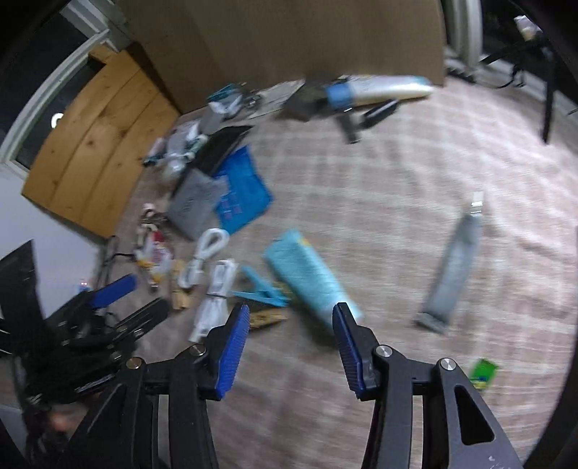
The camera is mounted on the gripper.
<question>Where along the depth axis is the spot at (x=214, y=67), counting from the camera?</question>
<answer>30.2 centimeters.</answer>
<question>How far from the camera would you say the spot at (x=450, y=316) is?</question>
<answer>12.9 centimeters.</answer>
<question>Which one is less deep in the scene, the spot at (x=293, y=105) or the spot at (x=407, y=224)?</question>
<answer>The spot at (x=407, y=224).</answer>
<question>Now determine: the spot at (x=274, y=58) or the spot at (x=280, y=371), which is farther from the camera?</question>
<answer>The spot at (x=274, y=58).</answer>
<question>Range to the spot at (x=115, y=206)?</question>
<answer>37.1 centimeters.</answer>
<question>What's the 3D distance the spot at (x=214, y=67) to the spot at (x=450, y=316)?</question>
<answer>50.6 centimeters.</answer>
